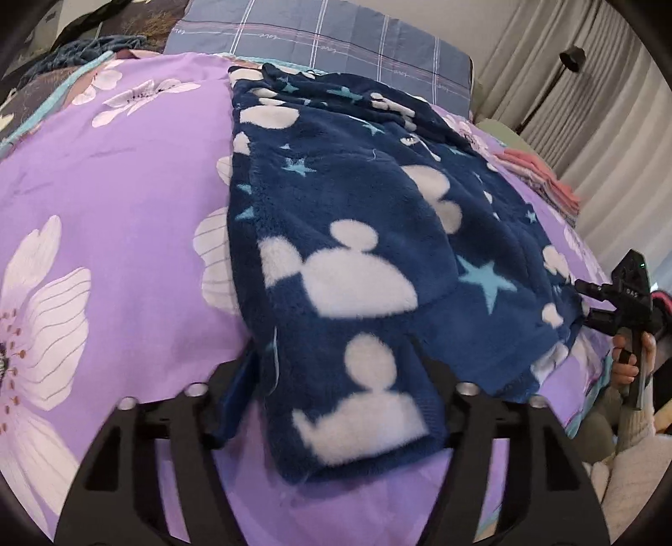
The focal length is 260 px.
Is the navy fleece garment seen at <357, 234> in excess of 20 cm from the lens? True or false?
false
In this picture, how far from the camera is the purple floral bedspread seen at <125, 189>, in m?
It's roughly 0.139 m from the lens.
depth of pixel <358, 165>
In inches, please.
Its depth is about 7.1 in.
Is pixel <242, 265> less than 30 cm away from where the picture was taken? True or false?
true
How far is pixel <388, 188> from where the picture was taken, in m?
0.172 m.
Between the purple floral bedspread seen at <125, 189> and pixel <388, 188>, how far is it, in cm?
Somewhere around 19.6 cm.
